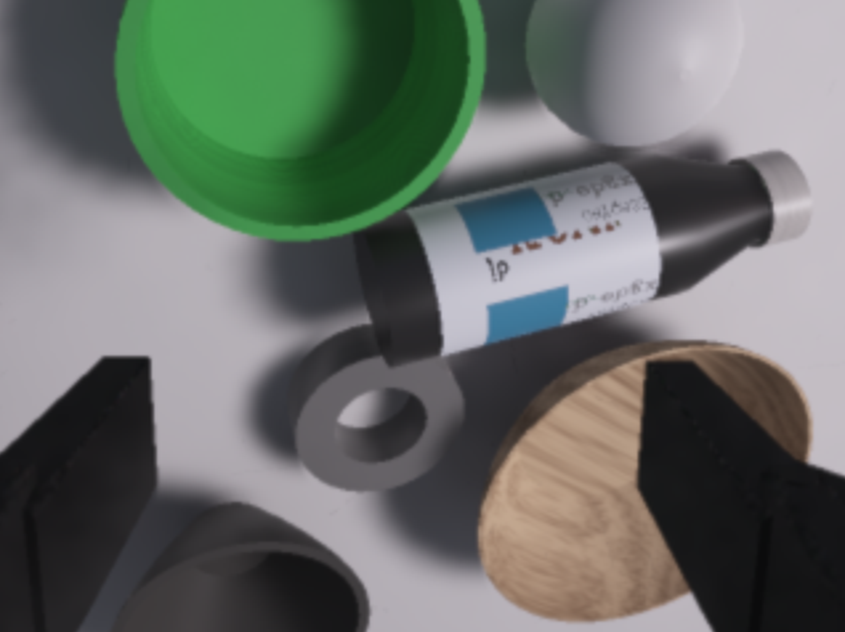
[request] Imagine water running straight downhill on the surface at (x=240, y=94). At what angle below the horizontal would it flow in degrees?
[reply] 0
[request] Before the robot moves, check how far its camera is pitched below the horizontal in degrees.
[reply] 53
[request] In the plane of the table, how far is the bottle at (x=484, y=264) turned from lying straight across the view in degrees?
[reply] 6
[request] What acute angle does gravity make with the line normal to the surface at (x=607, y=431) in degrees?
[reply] 0
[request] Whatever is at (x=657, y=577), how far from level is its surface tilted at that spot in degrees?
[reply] 61
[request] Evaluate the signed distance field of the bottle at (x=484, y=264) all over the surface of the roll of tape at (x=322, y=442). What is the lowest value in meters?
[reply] 0.004
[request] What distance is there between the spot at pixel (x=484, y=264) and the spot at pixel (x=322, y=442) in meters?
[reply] 0.090
